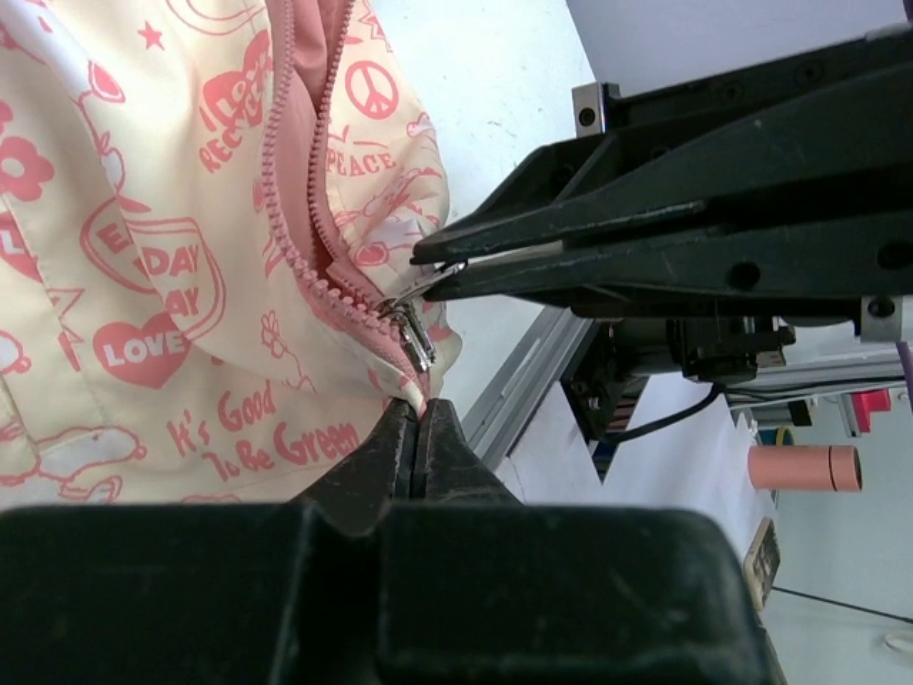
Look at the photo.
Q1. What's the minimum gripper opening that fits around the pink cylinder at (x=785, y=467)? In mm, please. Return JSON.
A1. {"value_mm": 62}

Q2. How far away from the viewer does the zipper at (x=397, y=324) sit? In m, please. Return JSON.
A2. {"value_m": 0.142}

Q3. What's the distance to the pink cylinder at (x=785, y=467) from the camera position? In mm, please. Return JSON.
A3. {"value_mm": 797}

